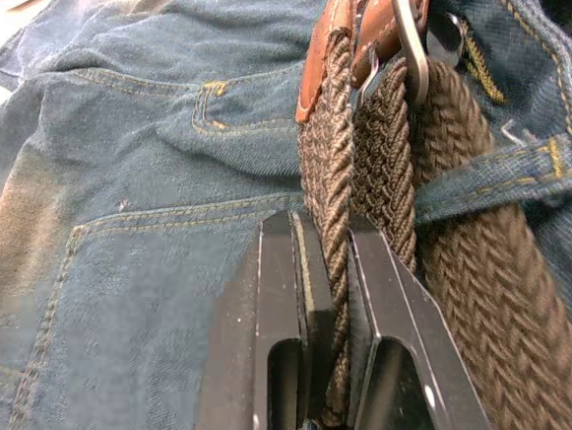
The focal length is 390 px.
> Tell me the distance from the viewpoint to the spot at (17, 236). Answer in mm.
Approximately 237 mm.
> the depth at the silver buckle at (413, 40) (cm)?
Approximately 9.4 cm.
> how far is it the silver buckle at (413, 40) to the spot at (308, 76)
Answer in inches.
Approximately 1.1 in.
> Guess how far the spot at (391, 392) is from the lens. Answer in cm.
Approximately 6.1 cm.
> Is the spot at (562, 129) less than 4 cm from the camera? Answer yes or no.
No.
